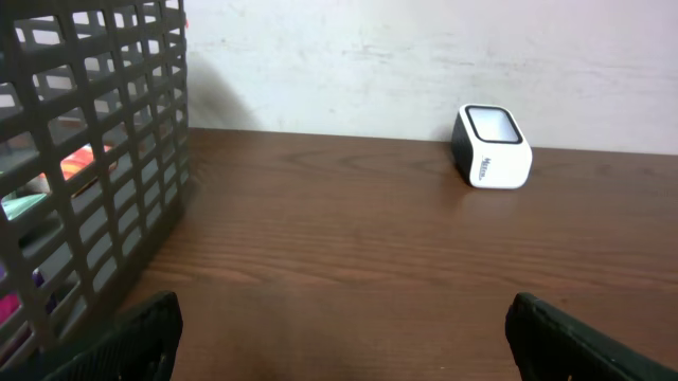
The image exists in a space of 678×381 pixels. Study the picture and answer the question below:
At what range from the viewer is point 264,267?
326 mm

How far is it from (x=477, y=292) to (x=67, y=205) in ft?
1.065

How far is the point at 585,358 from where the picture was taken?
0.218 feet

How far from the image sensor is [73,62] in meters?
0.189

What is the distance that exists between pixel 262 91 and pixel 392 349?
16.75 inches

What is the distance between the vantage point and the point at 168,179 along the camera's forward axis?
37.2 centimetres

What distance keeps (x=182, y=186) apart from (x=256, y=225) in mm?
101

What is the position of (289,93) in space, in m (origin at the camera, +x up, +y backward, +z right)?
(0.155, -0.546, -0.083)

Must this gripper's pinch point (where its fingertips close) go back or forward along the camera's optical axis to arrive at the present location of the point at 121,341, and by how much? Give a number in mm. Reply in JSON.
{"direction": "back", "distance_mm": 22}

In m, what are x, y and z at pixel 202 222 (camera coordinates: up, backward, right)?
(-0.035, -0.375, -0.152)

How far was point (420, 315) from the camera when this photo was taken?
0.294 metres

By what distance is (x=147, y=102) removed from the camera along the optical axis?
28.3 cm

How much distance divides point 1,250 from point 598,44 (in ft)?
2.423

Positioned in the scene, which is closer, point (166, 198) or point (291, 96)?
point (166, 198)

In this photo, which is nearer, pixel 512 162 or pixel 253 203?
pixel 253 203

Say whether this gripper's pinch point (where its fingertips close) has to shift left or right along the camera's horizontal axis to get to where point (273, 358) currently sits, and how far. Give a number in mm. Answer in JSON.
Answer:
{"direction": "left", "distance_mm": 49}

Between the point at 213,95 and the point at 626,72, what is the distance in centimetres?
68.7

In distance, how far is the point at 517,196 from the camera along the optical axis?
479 mm

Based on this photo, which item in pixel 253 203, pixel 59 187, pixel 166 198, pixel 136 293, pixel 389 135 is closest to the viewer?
pixel 59 187

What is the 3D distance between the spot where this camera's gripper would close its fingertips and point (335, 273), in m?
0.236

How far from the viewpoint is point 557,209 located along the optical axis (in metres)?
0.461

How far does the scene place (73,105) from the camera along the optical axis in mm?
194

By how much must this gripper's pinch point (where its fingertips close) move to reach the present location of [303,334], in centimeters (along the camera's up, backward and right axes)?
(-7.9, -17.4, -2.9)

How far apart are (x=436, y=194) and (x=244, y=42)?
35.2 centimetres

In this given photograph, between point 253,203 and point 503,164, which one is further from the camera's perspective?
point 503,164

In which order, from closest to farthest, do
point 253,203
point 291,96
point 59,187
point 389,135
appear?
point 59,187
point 253,203
point 291,96
point 389,135

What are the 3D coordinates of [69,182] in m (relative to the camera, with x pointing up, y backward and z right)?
(0.005, -0.201, -0.161)
